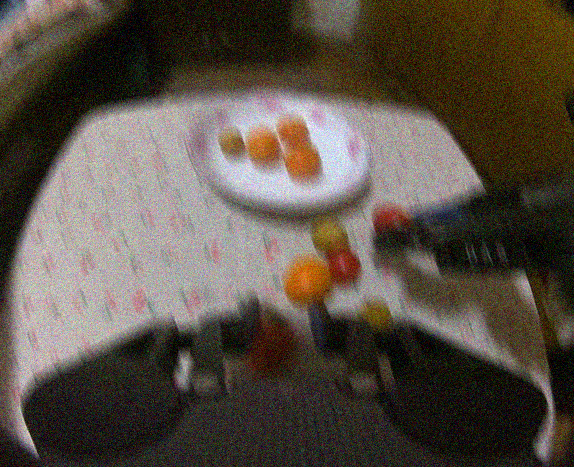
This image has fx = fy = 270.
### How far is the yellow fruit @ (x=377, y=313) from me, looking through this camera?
181mm

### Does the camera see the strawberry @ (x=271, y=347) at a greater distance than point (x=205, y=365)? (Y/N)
Y

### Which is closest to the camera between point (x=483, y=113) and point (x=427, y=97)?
point (x=483, y=113)

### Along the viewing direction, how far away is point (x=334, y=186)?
257mm

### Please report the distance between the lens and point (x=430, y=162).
327mm

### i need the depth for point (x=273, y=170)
263mm

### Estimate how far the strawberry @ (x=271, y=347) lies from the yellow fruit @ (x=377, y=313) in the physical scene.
80mm

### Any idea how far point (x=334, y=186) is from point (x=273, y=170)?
62mm

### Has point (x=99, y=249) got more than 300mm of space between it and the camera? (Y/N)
N

